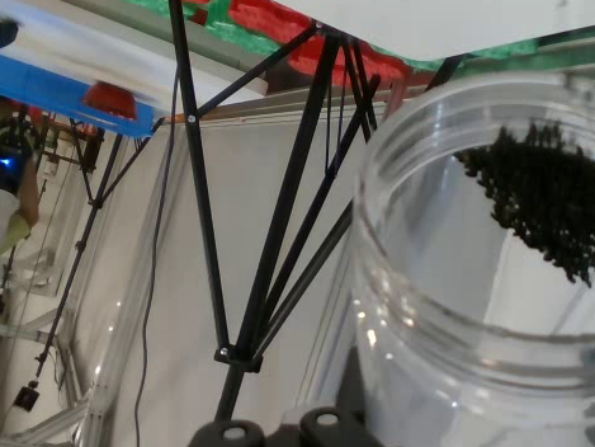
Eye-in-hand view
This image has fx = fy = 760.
Which sits in front relative to the camera, the point at (91, 31) or the point at (194, 379)? Tell me briefly. The point at (91, 31), by the look of it.
Which sits in front relative to the camera, the point at (174, 192) or the point at (123, 33)? Tell me briefly. The point at (123, 33), by the look of it.
Which sits in front relative to the camera, the point at (374, 79) or the point at (232, 401)? Tell me briefly. The point at (232, 401), by the look of it.
i need the depth for the point at (187, 321)
Answer in a sentence. It's 2.29 m away.
